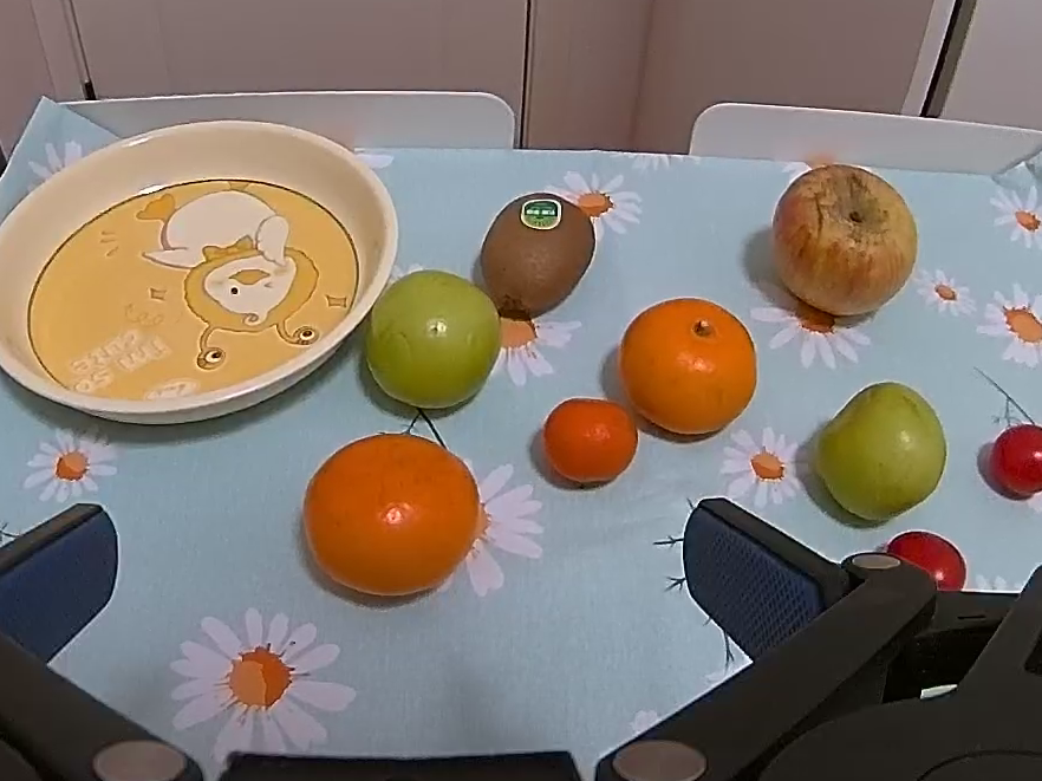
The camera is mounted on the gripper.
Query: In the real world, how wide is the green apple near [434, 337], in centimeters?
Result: 5.2
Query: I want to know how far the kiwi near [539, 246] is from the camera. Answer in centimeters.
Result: 38.9
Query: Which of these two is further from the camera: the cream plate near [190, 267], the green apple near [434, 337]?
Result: cream plate
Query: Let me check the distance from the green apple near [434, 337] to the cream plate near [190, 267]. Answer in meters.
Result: 0.148
